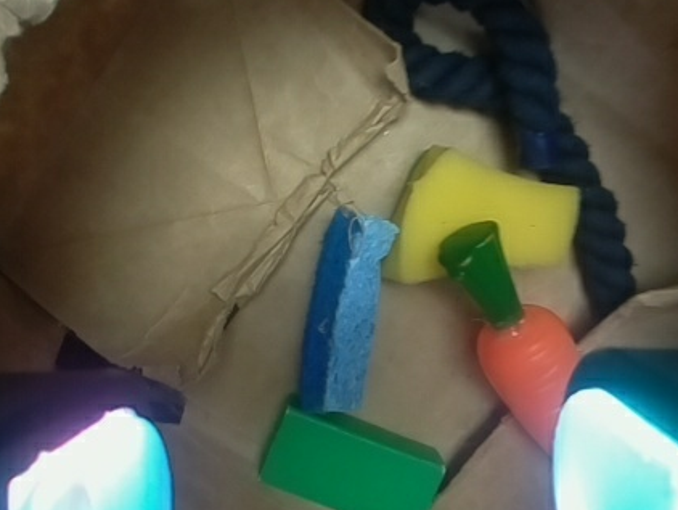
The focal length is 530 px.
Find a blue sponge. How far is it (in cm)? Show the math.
Position in the image: (347, 312)
Edge pixels: (323, 413), (364, 216)
Size in pixels = sqrt((364 - 323)^2 + (413 - 216)^2) = 201 px
Physical size: about 6.4 cm
Depth = focal length * physical size / size in pixels = 530 * 6.4 / 201 = 16.9 cm
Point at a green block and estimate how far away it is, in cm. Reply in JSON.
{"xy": [354, 470], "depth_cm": 18.2}
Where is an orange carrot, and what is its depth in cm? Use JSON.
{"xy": [524, 370], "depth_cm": 16.0}
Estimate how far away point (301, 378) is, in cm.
18.3
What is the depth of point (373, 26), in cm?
17.2
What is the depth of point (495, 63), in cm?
17.1
